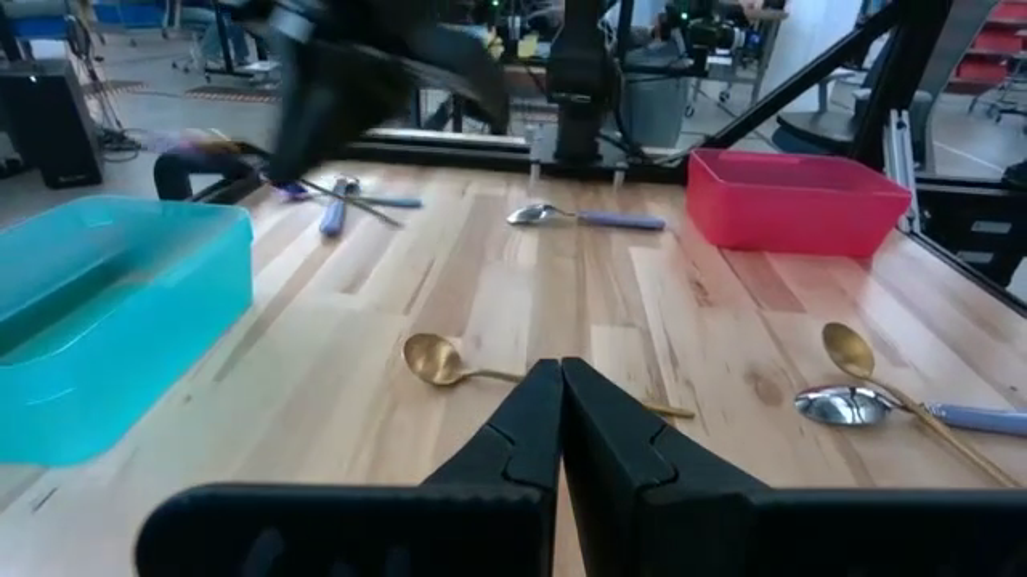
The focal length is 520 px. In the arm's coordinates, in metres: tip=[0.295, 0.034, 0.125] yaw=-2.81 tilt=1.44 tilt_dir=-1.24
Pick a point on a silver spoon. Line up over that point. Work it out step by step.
Silver spoon: pixel (851, 406)
Where the gripper would land: below the picture
Error right in the picture ≈ 0.194 m
Error up in the picture ≈ 0.154 m
Picture right, in the arm's axes = (cos(yaw), sin(yaw)) = (cos(-2.81), sin(-2.81)) = (-0.946, -0.326)
Picture up, in the arm's axes = (-sin(yaw), cos(yaw)) = (0.326, -0.946)
Move = error right × picture right + error up × picture up = 0.194 × (-0.946, -0.326) + 0.154 × (0.326, -0.946) = (-0.133, -0.209) m
Goal = tip + move = (0.295, 0.034) + (-0.133, -0.209) = (0.162, -0.175) m
Distance to move = √((-0.133)² + (-0.209)²) = 0.248 m
Lined up to begin with (within 0.02 m)? 0.248 ≥ 0.02, so no
